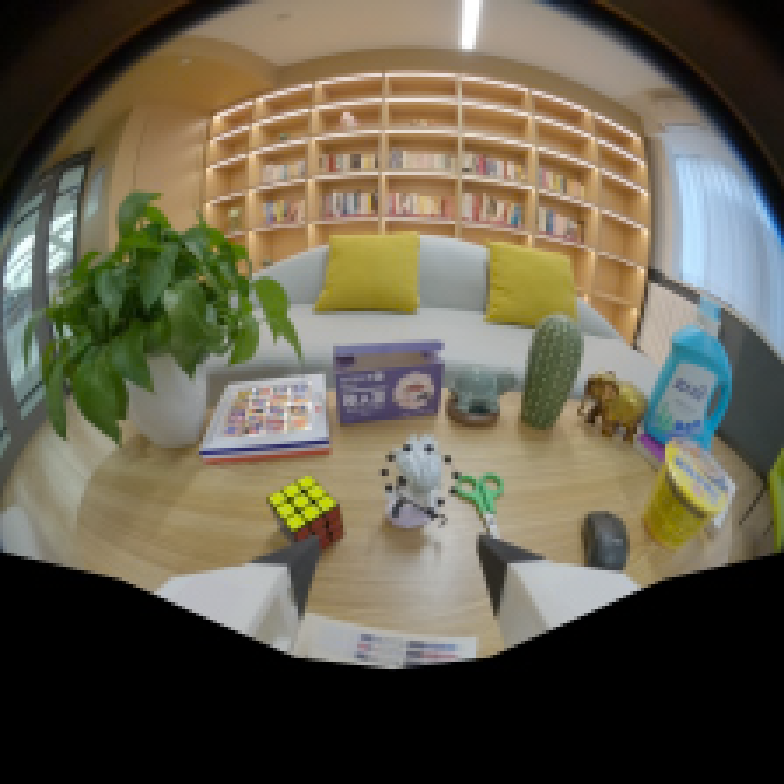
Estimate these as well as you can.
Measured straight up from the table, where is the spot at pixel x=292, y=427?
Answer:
about 2.9 centimeters
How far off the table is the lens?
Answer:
about 29.5 centimeters
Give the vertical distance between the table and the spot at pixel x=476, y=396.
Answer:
about 5.6 centimeters
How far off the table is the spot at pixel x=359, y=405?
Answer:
about 3.8 centimeters
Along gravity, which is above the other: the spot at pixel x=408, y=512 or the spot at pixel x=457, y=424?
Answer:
the spot at pixel x=408, y=512
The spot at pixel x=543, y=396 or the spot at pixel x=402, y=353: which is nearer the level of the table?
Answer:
the spot at pixel x=543, y=396
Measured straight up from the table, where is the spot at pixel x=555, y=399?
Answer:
about 6.9 centimeters
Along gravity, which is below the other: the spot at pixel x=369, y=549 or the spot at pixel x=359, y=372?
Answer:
the spot at pixel x=369, y=549
